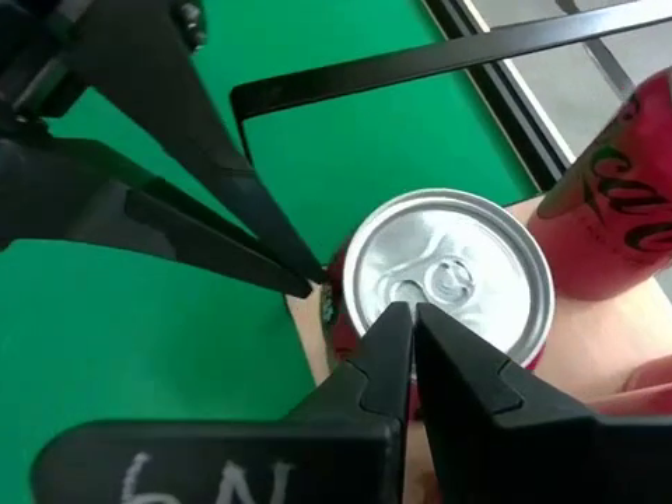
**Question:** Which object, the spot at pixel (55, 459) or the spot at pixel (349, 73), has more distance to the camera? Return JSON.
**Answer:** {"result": "spot at pixel (349, 73)"}

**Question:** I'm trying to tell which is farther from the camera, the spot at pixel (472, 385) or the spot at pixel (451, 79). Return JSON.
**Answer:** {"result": "spot at pixel (451, 79)"}

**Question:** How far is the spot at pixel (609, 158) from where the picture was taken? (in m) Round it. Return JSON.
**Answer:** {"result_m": 0.17}

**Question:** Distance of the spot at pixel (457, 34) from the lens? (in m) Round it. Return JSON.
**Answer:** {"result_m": 0.38}

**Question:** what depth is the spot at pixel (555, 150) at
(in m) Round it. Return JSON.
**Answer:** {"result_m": 0.32}

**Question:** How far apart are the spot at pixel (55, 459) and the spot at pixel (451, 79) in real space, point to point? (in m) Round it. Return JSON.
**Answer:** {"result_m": 0.38}

